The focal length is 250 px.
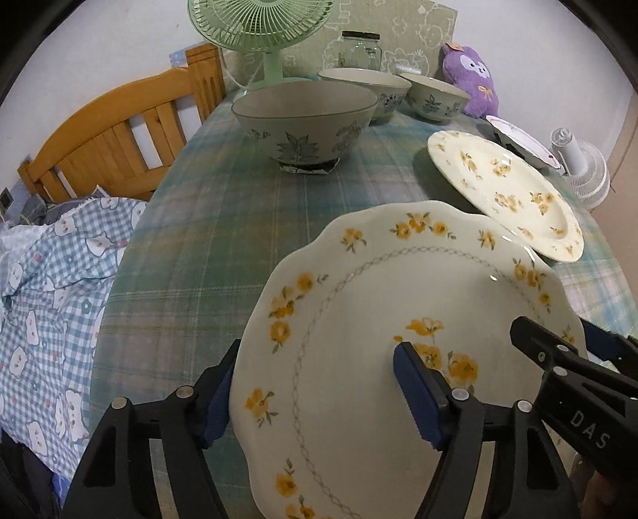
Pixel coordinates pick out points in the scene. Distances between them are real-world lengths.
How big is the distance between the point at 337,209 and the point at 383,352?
0.379 feet

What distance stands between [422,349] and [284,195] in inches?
6.21

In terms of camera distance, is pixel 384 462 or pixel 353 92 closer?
pixel 384 462

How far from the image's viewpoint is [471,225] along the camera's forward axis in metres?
0.14

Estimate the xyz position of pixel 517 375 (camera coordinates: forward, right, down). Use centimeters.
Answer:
(10.6, 12.0, 6.0)

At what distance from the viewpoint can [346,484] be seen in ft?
0.27

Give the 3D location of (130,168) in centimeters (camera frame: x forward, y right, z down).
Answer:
(52.4, -58.3, -33.6)

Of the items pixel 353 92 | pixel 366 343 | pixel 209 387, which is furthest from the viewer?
pixel 353 92

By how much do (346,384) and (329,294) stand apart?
0.05 m

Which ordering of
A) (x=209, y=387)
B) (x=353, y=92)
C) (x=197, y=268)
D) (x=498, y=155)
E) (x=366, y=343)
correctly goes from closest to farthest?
(x=209, y=387) < (x=366, y=343) < (x=197, y=268) < (x=353, y=92) < (x=498, y=155)

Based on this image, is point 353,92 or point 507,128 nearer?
point 353,92

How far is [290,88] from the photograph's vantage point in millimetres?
195

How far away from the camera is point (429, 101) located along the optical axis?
26.5 cm

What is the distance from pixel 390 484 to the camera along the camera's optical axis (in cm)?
8.4

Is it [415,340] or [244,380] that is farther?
[415,340]

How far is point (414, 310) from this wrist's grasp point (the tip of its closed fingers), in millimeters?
56

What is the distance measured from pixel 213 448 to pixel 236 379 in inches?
2.28

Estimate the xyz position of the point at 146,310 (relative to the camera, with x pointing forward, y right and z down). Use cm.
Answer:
(13.7, -12.1, 2.2)

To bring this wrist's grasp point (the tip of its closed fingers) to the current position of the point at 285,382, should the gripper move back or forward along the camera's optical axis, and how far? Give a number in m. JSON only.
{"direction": "back", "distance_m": 0.030}

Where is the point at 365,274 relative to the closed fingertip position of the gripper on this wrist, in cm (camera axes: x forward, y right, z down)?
(0.6, 2.5, -3.7)

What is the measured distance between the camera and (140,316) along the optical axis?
135 mm

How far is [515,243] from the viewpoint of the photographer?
5.10 inches

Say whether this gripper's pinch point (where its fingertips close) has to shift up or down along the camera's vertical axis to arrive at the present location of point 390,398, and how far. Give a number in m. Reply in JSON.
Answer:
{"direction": "down", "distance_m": 0.024}

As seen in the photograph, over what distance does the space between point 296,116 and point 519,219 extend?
0.23 metres

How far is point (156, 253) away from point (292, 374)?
14.8 centimetres

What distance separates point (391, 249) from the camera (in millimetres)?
142

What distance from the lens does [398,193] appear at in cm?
20.1
